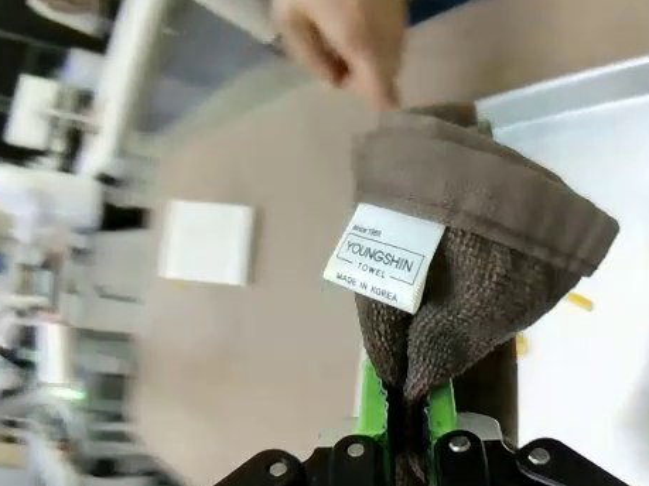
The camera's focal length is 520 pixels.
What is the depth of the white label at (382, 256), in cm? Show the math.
True size ≈ 2.0 cm
Edge pixels: (369, 297), (397, 213)
Apparent size = √((397 - 369)² + (297 - 213)²) = 89 px
Depth = focal length · true size / apparent size = 520 · 2.0 / 89 = 11.7 cm
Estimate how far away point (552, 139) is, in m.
0.366
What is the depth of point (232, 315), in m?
0.666
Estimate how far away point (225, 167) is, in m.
0.760
